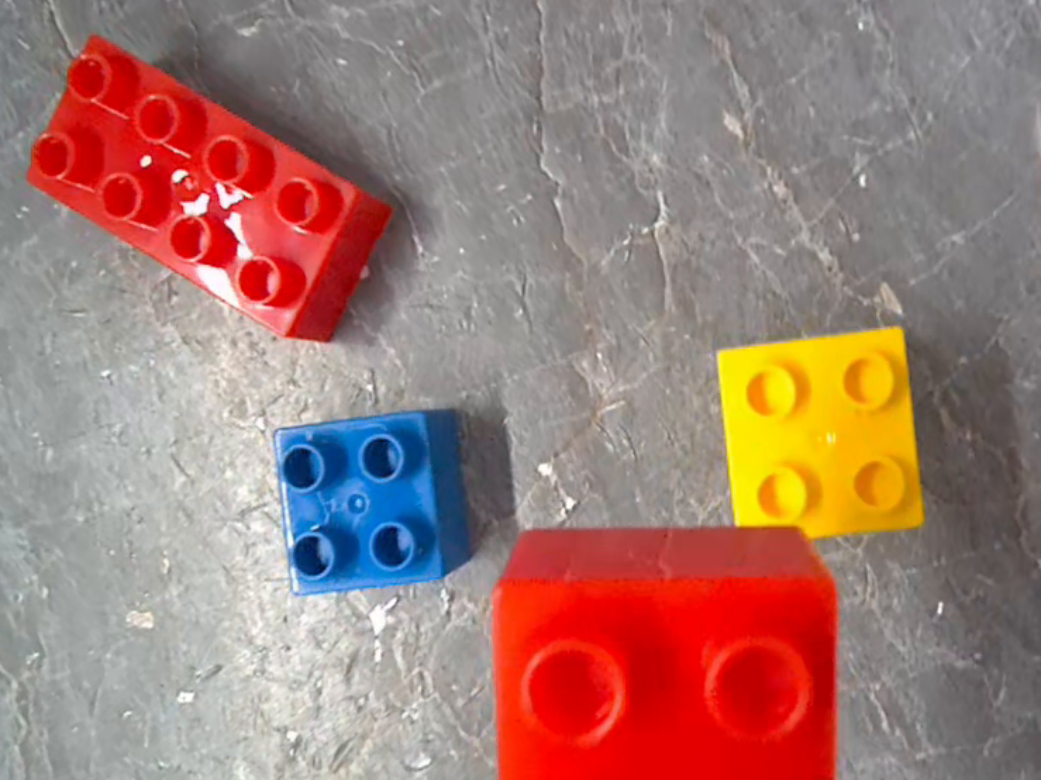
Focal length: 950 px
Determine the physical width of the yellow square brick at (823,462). approx. 32 mm
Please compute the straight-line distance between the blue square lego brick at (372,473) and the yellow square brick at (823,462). approx. 86 mm
